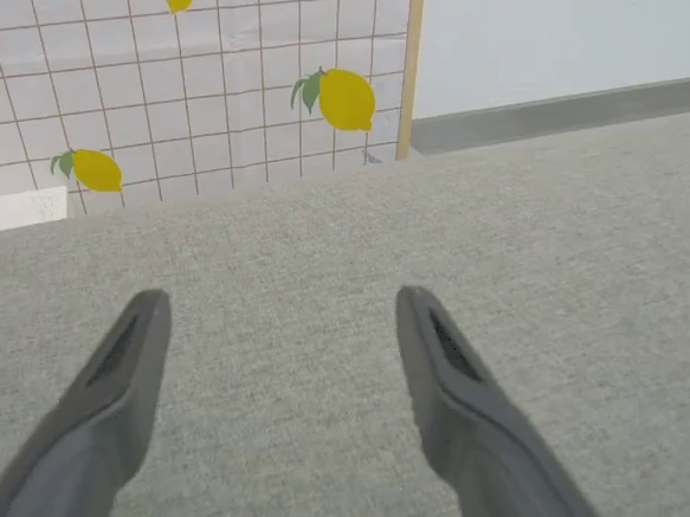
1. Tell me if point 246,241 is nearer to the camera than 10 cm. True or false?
false
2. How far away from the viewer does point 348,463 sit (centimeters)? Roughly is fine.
roughly 13 cm
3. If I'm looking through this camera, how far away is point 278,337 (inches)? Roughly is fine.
roughly 7 in
